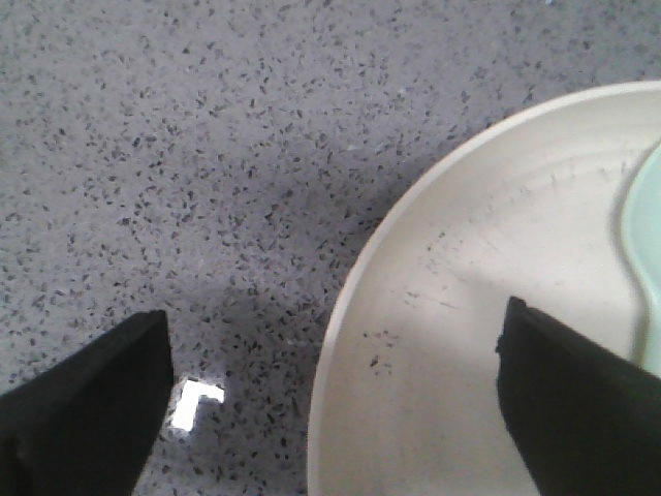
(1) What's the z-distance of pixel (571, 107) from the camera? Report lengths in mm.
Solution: 143 mm.
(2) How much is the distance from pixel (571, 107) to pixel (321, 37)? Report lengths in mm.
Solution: 88 mm.
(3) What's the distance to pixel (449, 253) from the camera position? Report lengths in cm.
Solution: 15.7 cm.
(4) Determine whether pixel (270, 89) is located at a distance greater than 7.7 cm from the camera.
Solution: Yep.
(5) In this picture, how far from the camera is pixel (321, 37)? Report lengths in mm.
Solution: 182 mm.
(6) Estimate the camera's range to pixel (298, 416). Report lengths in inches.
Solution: 6.1 in.
